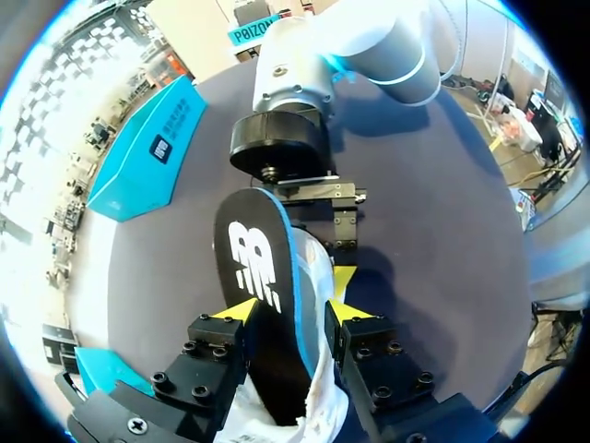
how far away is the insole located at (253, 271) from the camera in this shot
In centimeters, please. 12 cm
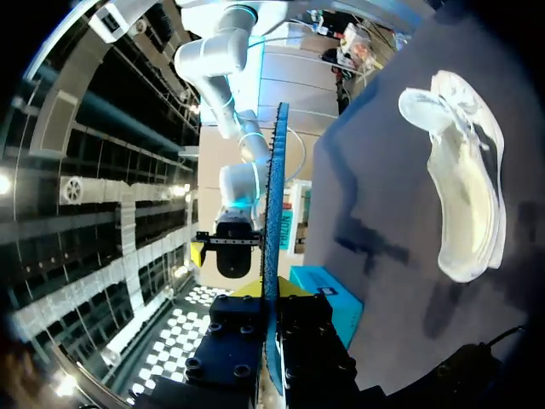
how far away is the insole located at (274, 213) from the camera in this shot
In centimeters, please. 9 cm
